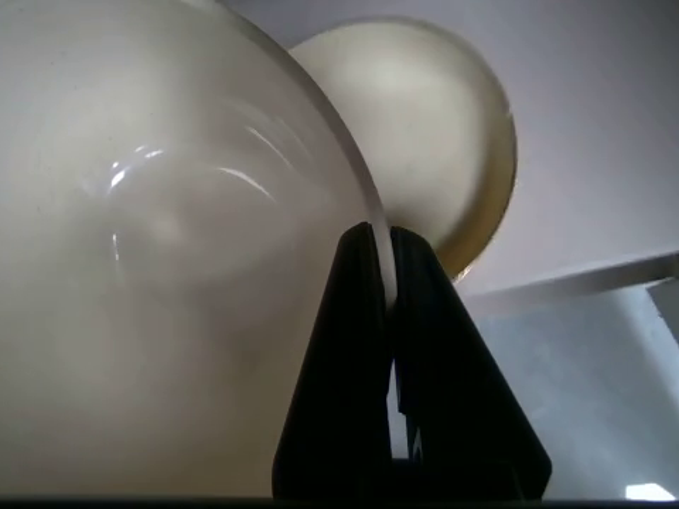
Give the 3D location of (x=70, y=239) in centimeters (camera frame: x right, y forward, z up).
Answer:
(-9.9, 16.9, 0.6)

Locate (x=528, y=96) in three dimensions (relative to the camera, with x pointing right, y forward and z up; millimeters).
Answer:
(88, 212, 74)

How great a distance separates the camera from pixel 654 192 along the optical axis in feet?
0.627

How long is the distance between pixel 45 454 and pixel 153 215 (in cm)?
8.8

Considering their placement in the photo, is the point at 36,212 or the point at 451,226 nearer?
the point at 36,212

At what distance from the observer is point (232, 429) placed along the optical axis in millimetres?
160

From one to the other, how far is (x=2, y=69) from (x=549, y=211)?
20.6cm

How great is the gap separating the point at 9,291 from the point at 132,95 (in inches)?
3.15

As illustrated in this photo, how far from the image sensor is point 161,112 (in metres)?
0.156

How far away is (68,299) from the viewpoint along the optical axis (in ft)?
0.559

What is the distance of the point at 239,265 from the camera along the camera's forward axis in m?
0.174

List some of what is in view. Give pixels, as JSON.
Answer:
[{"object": "smaller cream dish", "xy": [449, 135]}]

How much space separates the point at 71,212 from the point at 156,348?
59 mm

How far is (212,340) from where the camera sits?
177 millimetres

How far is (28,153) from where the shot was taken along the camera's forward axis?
150 millimetres

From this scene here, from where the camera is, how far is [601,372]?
1.773 ft

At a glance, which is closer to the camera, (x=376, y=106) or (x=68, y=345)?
(x=68, y=345)
